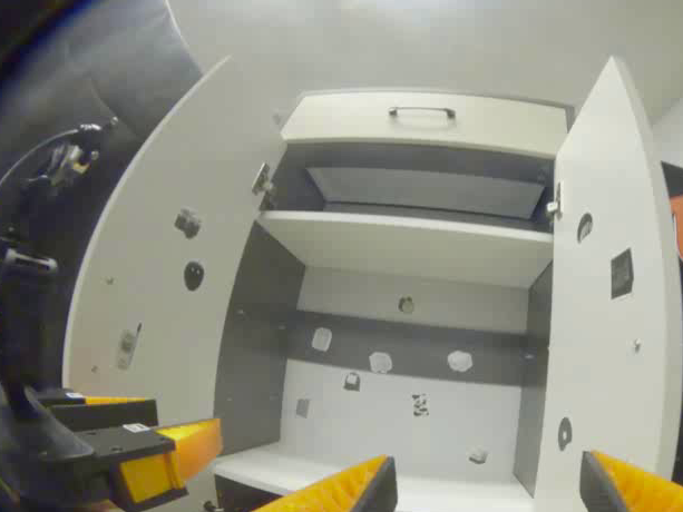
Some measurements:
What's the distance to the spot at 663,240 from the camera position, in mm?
158
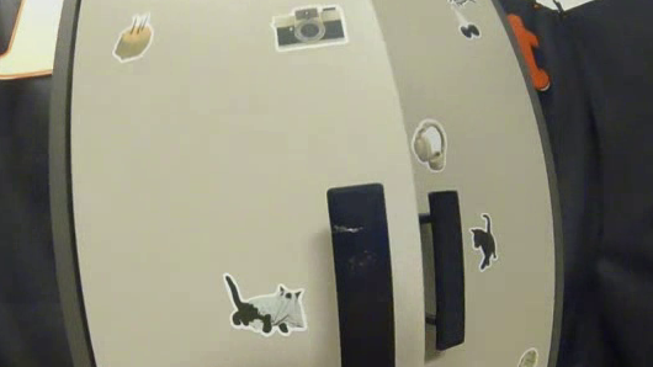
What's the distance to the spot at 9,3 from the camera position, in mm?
520
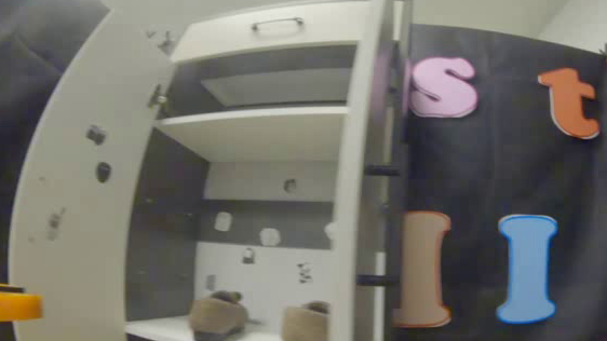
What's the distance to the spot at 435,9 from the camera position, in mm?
1883
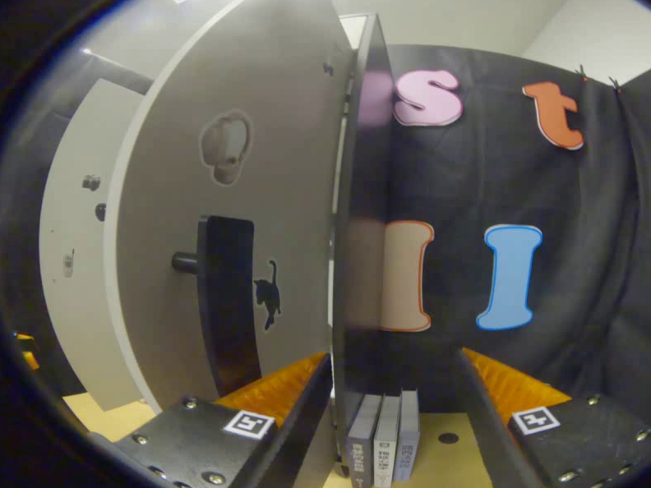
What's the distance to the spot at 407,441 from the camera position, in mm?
308
